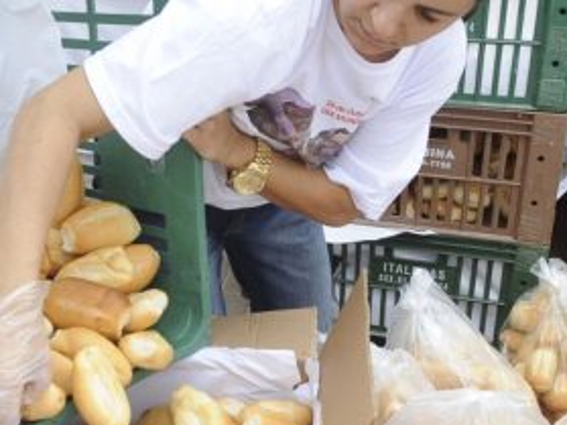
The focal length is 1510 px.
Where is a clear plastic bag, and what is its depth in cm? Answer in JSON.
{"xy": [448, 342], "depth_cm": 265.5}
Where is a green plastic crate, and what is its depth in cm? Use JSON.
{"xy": [450, 269], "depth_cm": 326.8}
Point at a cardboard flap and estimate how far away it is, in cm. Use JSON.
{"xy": [269, 330], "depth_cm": 236.4}
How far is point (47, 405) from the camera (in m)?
2.043
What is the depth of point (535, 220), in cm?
306.8
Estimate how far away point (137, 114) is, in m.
2.048
